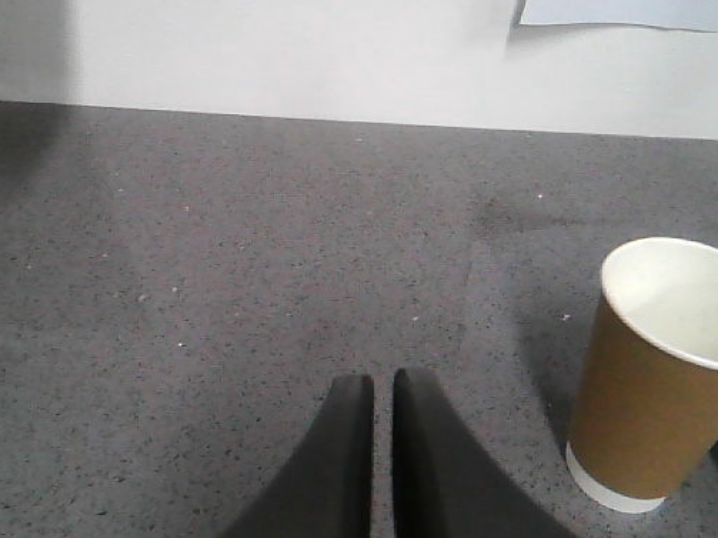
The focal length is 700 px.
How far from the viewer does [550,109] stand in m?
0.69

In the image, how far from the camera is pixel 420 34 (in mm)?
641

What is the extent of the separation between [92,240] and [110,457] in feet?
0.64

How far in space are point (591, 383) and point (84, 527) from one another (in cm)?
25.6

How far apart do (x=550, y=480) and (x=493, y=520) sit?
0.34 meters

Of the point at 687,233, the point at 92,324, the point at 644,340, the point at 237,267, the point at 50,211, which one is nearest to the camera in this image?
the point at 644,340

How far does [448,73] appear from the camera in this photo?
0.67m

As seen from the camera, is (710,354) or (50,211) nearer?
(710,354)

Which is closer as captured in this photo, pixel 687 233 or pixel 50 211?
pixel 50 211

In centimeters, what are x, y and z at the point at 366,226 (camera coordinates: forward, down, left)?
(55.3, -3.4, -0.6)

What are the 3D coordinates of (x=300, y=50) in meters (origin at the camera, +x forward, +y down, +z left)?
(0.650, -0.204, 0.055)

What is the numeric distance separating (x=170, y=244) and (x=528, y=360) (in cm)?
26.6

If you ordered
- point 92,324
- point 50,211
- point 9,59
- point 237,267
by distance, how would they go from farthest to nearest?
point 9,59
point 50,211
point 237,267
point 92,324

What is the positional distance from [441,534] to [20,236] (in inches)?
20.19

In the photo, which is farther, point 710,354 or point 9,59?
point 9,59

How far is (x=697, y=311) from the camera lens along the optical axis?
36.3 centimetres

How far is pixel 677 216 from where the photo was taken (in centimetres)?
60.0

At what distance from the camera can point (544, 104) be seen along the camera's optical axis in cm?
68.6

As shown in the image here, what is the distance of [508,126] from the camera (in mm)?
700

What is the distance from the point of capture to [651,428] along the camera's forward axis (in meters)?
0.33

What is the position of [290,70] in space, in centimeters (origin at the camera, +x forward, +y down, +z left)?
(66.2, -18.8, 6.5)

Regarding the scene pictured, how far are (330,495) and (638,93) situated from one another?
2.266ft

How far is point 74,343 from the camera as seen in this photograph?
17.26 inches
